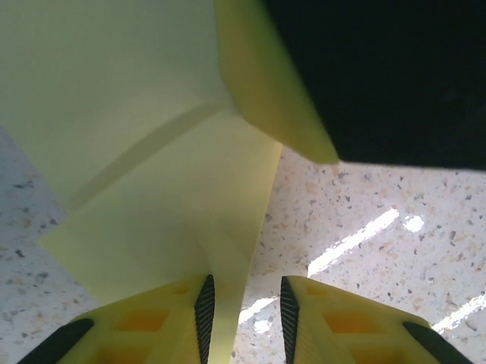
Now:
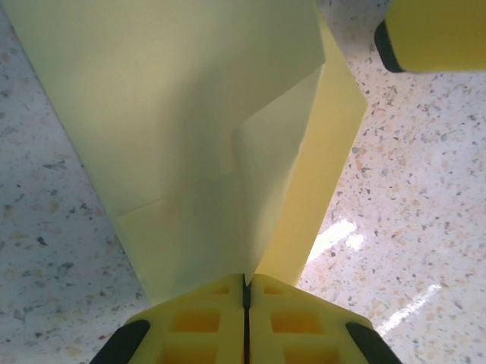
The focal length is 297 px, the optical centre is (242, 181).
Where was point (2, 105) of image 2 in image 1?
out of view
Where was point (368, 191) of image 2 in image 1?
[348, 198]
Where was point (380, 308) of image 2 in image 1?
hidden
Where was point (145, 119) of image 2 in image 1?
[100, 137]
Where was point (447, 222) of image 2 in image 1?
[453, 231]
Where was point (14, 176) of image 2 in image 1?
out of view
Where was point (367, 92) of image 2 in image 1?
hidden
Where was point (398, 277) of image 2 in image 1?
[389, 293]
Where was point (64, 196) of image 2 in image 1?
[35, 213]
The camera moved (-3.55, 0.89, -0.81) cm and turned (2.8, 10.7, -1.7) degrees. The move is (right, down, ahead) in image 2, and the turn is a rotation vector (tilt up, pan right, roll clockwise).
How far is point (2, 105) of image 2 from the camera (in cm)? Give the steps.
In image 1: out of view, so can't triangulate
Estimated depth: about 9.4 cm
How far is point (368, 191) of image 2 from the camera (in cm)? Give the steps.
In image 1: (348, 198)
Lens distortion: small
Without the rotation = (348, 198) rotated by (-2.8, -10.7, 1.7) degrees = (288, 214)
Disparity in x = 288 - 368 = -80 px
Pixels from centre = 288 - 242 = 46 px
Depth = (focal length * move right - pixels from centre * move ahead) / disparity = (297 * (-3.55) - 46 * (-0.81)) / (-80) = (-1054.35 - (-37.26)) / (-80) = -1017.09 / (-80) = 12.7 cm
